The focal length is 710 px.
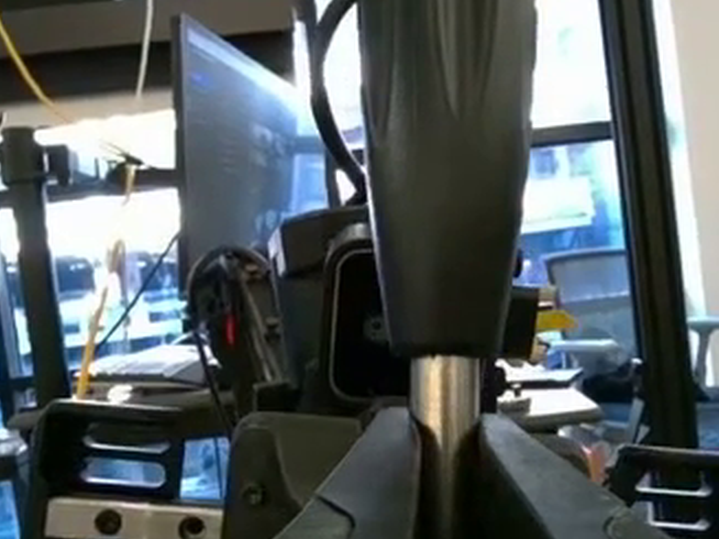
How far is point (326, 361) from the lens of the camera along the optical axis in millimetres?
244

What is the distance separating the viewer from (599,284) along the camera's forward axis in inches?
115.09

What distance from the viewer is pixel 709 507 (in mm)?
189

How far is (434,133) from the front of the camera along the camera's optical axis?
3.87 inches

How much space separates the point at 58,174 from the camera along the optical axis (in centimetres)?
105.9

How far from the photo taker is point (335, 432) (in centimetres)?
16.4

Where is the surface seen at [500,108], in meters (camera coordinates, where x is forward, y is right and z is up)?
(0.098, 0.019, 0.022)

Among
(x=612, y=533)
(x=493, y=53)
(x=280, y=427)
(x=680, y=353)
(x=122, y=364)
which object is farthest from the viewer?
(x=122, y=364)

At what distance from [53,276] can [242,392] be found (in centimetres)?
61.3

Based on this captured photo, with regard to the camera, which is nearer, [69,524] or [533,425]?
[69,524]

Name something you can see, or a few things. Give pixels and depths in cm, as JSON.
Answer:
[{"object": "grey-handled screwdriver", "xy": [449, 117], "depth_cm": 9.8}]

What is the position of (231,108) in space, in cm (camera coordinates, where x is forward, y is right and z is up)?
(107.8, -18.9, 23.7)

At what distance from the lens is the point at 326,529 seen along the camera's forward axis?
2.63 inches

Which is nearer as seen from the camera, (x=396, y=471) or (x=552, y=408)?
(x=396, y=471)

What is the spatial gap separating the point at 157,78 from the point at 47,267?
2.30 meters

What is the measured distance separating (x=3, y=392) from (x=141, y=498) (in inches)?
129.10

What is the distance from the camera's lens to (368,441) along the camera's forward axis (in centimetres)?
9.0

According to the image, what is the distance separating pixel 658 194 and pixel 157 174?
0.87 m
